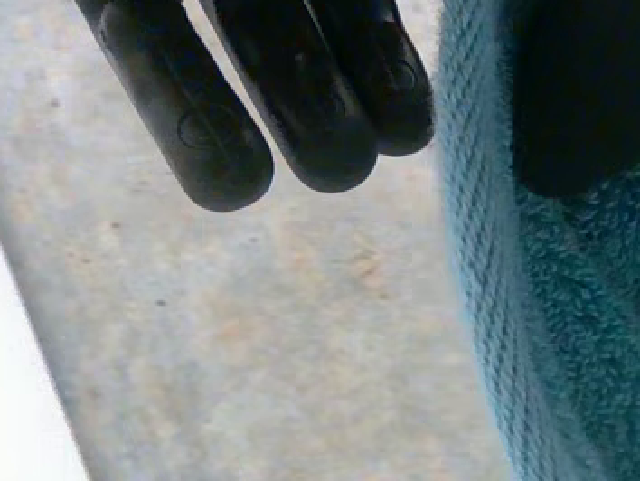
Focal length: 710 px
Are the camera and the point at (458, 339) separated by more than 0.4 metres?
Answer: yes
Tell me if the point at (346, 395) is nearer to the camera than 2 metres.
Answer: yes
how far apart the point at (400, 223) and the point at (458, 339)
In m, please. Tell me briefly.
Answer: About 0.127 metres.
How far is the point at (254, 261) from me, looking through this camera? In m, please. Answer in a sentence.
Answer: It's roughly 0.723 metres from the lens.
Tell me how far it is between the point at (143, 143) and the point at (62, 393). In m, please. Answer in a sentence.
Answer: It's about 0.257 metres.
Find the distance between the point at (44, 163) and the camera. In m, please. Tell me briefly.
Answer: 0.769 metres or so.
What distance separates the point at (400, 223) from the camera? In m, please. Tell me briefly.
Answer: 0.707 metres from the camera.
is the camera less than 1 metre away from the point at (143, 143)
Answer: yes
